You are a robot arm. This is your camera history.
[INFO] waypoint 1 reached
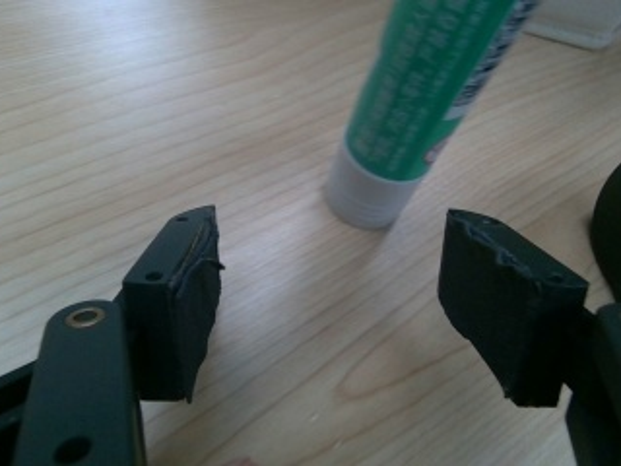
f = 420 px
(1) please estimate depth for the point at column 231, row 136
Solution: about 14.0 centimeters
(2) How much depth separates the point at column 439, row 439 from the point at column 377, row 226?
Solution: about 2.6 centimeters
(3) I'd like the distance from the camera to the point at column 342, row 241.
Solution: about 12.7 centimeters
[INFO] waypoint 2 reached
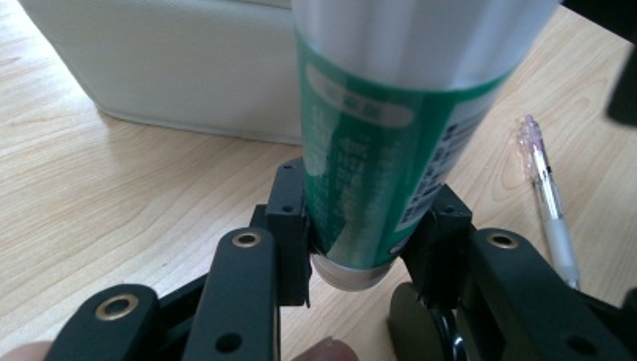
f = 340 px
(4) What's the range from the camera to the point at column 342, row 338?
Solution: about 16.3 centimeters
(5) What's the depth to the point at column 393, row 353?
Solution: about 16.2 centimeters
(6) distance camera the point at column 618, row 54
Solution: about 35.9 centimeters
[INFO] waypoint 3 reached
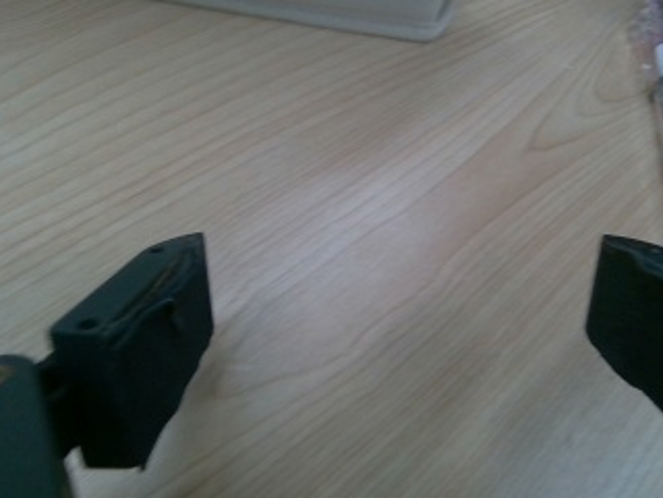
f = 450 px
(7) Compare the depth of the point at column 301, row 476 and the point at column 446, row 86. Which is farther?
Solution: the point at column 446, row 86
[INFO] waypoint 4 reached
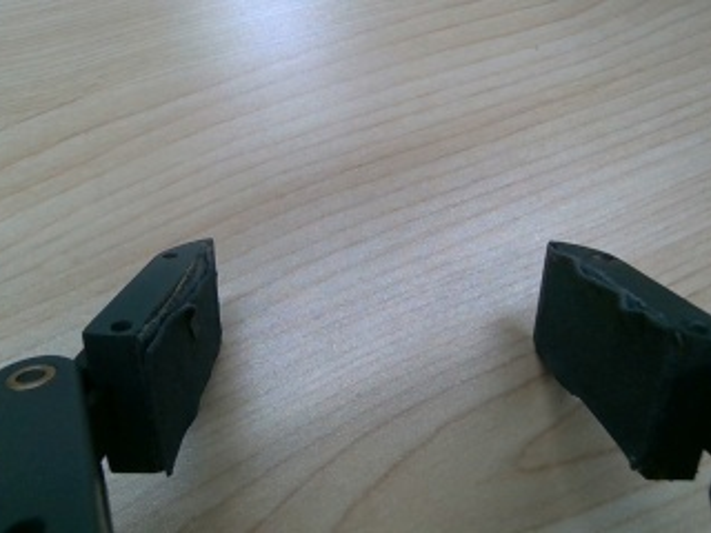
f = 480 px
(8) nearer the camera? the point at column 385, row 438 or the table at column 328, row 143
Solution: the point at column 385, row 438
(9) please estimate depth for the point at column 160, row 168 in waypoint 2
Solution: about 19.9 centimeters
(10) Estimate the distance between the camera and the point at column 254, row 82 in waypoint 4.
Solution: about 13.9 centimeters
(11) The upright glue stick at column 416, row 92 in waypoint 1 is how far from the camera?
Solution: about 8.8 centimeters
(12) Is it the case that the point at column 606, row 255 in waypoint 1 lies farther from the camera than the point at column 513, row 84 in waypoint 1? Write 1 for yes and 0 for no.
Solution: 0
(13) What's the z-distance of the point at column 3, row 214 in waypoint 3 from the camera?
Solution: about 12.2 centimeters
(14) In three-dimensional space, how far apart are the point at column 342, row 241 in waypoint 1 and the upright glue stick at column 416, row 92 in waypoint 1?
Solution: about 5.2 centimeters
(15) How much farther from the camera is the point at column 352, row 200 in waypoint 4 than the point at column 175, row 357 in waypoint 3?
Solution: 4.4 centimeters
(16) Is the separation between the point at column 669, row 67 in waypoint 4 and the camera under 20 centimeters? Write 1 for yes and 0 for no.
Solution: 1
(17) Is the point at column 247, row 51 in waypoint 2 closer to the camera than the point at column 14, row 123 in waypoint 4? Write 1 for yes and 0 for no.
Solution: 0
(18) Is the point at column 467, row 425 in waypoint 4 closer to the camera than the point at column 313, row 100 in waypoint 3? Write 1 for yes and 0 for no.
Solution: 1
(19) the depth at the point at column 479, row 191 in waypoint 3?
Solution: about 14.3 centimeters
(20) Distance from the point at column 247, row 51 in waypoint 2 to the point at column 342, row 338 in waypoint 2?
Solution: about 14.1 centimeters
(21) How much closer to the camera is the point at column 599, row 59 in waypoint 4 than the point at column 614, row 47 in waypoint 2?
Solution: 21.5 centimeters
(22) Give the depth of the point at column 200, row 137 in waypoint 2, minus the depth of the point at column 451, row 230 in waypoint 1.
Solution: 12.2 centimeters
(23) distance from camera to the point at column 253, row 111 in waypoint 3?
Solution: about 14.9 centimeters
